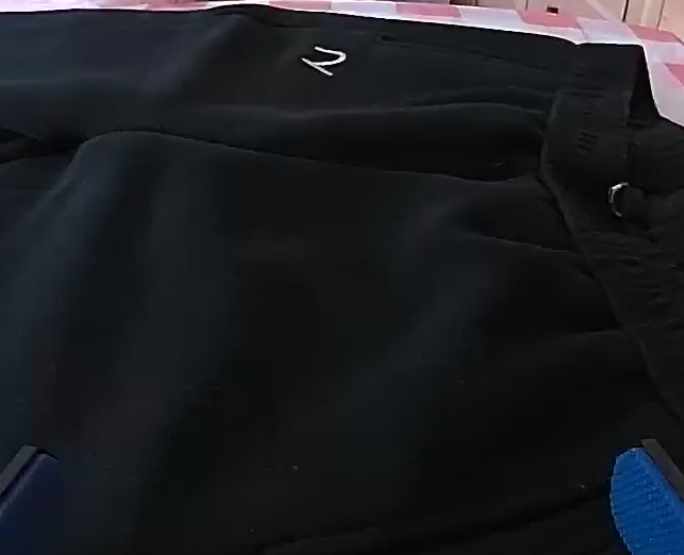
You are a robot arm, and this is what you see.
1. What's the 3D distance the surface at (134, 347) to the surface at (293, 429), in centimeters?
~6.8 cm.
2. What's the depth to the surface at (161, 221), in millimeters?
~267 mm.
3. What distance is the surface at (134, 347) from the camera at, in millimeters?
~227 mm.
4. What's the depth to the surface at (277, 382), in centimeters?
~21.4 cm.
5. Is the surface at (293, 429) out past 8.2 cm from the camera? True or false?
True.
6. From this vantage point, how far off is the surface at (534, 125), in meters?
~0.319 m.
